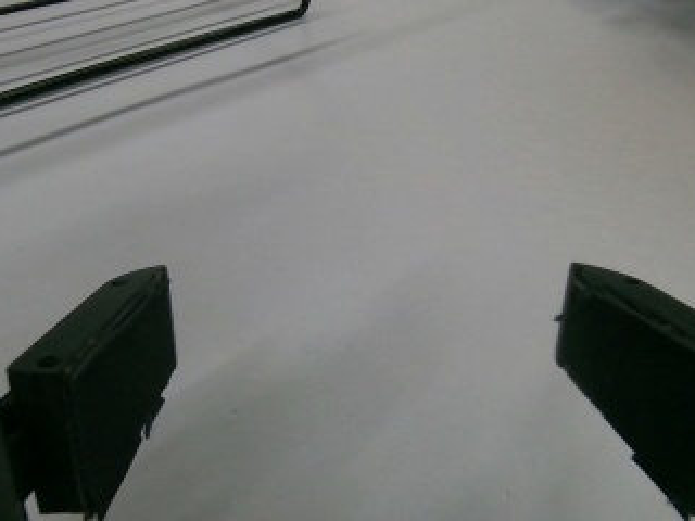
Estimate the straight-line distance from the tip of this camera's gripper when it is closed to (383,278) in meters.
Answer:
0.042

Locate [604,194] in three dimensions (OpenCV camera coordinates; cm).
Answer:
(10.3, -2.7, 19.6)

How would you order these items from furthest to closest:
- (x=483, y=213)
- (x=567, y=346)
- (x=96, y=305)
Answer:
(x=483, y=213) → (x=567, y=346) → (x=96, y=305)

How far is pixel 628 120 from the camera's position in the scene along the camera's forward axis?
9.03 inches

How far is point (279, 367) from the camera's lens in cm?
13.2

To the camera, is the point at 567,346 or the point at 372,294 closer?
the point at 567,346

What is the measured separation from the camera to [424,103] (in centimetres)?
21.2

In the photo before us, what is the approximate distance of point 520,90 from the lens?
0.231 meters

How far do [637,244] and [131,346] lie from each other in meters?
0.182

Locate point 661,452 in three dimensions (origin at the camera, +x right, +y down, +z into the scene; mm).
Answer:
(49, 30, 76)

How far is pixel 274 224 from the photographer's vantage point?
16.0 cm

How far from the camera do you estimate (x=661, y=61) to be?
0.876 ft

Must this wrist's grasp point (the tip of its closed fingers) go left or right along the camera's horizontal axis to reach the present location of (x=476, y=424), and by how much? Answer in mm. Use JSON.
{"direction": "right", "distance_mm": 34}

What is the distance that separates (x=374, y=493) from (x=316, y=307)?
2.13 inches

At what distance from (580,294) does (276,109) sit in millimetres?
145

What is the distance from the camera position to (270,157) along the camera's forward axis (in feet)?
0.584

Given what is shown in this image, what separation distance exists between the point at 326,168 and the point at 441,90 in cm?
7.8

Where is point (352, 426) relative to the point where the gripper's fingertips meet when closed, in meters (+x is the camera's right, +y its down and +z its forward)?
(0.000, 0.037, 0.012)

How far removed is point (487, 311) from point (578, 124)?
12.0 centimetres

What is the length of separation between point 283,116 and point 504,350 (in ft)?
0.403

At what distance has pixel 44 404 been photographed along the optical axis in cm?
5.7

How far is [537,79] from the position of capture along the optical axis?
23.8cm

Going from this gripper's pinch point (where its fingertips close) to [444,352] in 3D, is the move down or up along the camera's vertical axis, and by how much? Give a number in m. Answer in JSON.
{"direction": "down", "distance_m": 0.020}

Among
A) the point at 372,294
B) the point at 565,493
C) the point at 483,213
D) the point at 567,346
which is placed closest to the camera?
the point at 567,346

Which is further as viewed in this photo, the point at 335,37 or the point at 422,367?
the point at 335,37

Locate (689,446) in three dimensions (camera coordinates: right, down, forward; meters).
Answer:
(0.049, 0.027, 0.071)

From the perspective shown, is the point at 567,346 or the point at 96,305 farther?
the point at 567,346
